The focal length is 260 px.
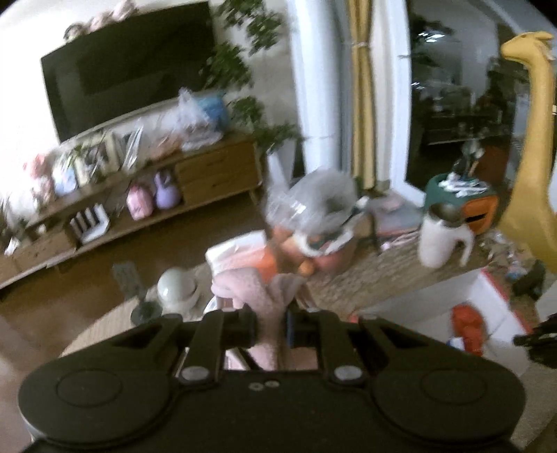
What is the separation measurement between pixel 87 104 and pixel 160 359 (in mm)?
1791

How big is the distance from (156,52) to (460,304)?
1.817 m

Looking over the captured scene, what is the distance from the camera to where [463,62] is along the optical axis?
1891mm

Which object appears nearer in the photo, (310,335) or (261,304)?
(310,335)

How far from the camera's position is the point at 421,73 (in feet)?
4.914

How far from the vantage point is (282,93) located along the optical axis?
1.588 m

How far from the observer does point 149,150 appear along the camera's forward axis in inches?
53.05

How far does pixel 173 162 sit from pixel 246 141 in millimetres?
454

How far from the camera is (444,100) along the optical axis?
2.117 meters

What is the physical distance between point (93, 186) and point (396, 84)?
6.582ft

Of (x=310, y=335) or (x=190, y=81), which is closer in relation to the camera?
(x=310, y=335)

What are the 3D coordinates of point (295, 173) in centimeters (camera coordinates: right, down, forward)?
(16.2, -47.6, 187.4)

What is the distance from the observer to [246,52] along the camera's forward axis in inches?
52.86

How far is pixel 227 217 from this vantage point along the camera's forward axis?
1.655 metres

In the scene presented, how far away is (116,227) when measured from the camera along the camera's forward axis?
1.479 meters

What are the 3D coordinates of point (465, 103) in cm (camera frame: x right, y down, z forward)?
(238.7, -166.1, 221.8)

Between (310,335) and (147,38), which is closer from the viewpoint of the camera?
(310,335)
